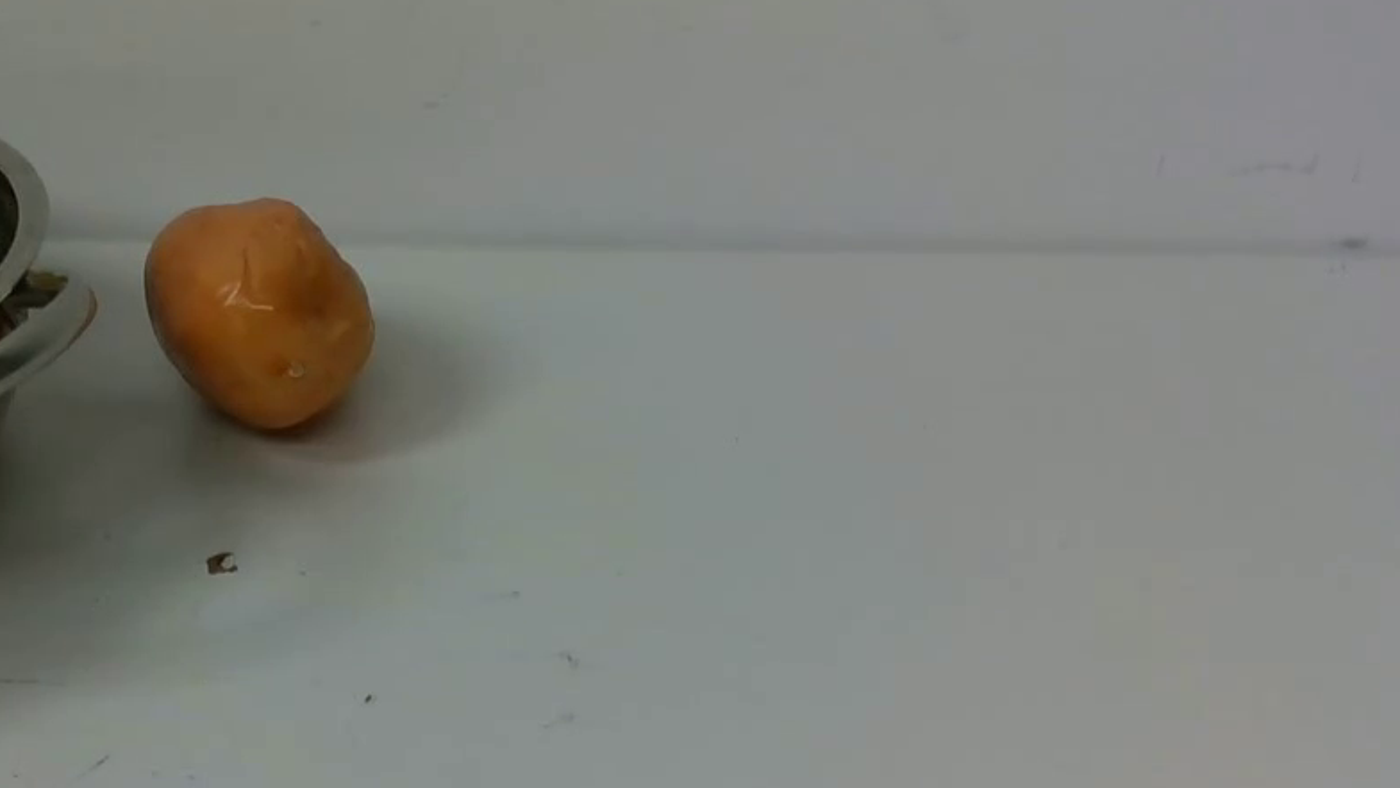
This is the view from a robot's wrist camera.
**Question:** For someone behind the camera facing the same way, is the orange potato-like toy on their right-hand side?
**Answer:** no

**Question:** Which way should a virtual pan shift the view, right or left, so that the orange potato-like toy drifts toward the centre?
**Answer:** left

